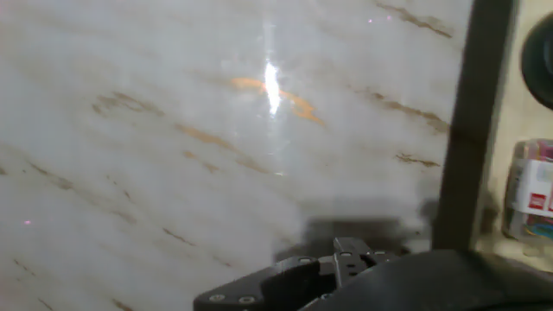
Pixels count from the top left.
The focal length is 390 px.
The surface at (x=13, y=22) lies at roughly 0.263 m from the camera.
